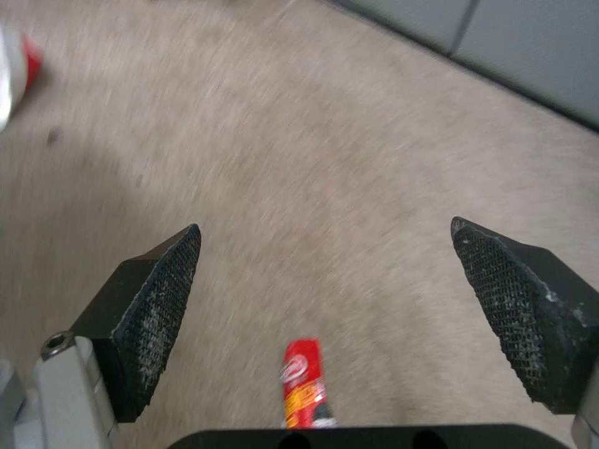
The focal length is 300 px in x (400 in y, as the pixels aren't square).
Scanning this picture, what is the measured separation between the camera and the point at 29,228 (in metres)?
0.301

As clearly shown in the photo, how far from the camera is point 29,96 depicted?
37.9 cm

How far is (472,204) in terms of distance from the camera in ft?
1.653

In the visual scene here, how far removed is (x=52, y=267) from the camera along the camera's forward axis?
0.943 ft

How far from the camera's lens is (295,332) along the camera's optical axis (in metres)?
0.315

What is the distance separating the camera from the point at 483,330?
0.380m

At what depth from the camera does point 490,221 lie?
1.623 feet

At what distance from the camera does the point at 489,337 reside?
0.377m

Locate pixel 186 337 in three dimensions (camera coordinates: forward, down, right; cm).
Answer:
(28.5, 7.9, -10.8)

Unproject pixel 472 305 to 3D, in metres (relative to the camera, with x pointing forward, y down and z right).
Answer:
(0.395, 0.079, 0.223)

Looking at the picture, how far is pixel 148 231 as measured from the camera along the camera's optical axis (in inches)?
12.86
